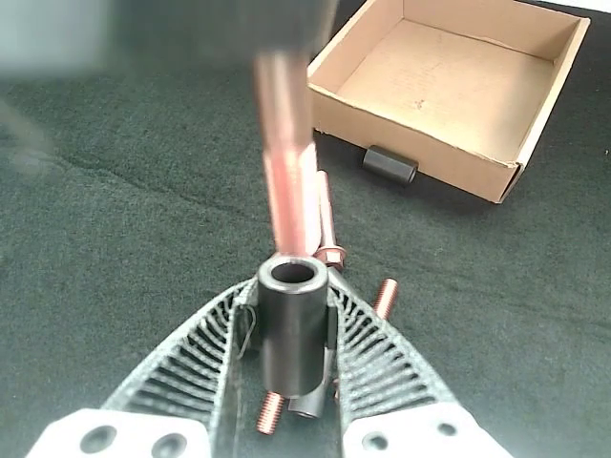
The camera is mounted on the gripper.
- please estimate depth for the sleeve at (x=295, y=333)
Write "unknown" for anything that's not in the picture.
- roughly 0.118 m
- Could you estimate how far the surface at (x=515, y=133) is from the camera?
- roughly 0.308 m
